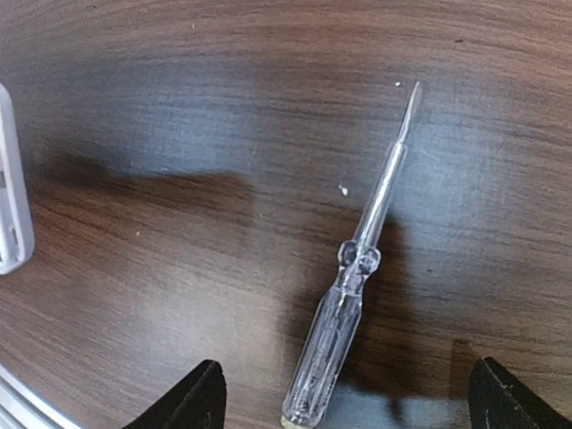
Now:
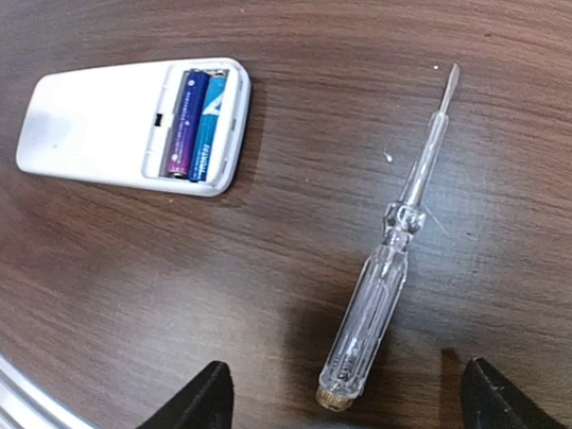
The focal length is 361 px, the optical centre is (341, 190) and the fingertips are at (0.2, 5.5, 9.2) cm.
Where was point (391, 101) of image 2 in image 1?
[347, 126]
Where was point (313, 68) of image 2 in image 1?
[265, 91]
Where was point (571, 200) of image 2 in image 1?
[545, 230]
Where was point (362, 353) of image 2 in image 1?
[318, 388]
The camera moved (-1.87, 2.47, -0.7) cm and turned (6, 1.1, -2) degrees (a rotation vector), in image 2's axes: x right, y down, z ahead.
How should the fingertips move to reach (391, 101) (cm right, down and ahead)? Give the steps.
Match in image 1: (347, 126)
Lens distortion: small
Corrected for the turn = (347, 126) rotated by (-6, -1.1, 2) degrees = (342, 165)
Shift in y = 165 - 101 = 64 px
Pixels from centre = 165 - 190 = -25 px
Depth = (focal length * move down - pixels from centre * move ahead) / shift = (361 * 2.47 - (-25) * (-0.7)) / 64 = (891.67 - 17.5) / 64 = 874.17 / 64 = 13.7 cm
Right of the camera = (x - centre x) * depth / focal length = (391 - 341) * 13.7 / 361 = 1.9 cm
Down from the camera = (y - centre y) * depth / focal length = (101 - 190) * 13.7 / 361 = -3.4 cm
From the fingertips = (right, down, depth) - fingertips = (1.9, -3.4, 13.7) - (0.2, 5.5, 9.2) = (1.7, -8.9, 4.5) cm
If I closed now, would that point be between the fingertips? no
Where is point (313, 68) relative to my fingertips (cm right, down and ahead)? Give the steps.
Match in image 1: (265, 91)
Lens distortion: small
Corrected for the turn = (265, 91) rotated by (-6, -1.1, 2) degrees = (262, 128)
Shift in y = 128 - 68 = 60 px
Pixels from centre = 128 - 190 = -62 px
Depth = (focal length * move down - pixels from centre * move ahead) / shift = (361 * 2.47 - (-62) * (-0.7)) / 60 = (891.67 - 43.4) / 60 = 848.27 / 60 = 14.1 cm
Right of the camera ~ -1.2 cm
Down from the camera ~ -5.0 cm
From the fingertips = (right, down, depth) - fingertips = (-1.2, -5.0, 14.1) - (0.2, 5.5, 9.2) = (-1.4, -10.5, 4.9) cm
If I closed now, would that point be between the fingertips? no
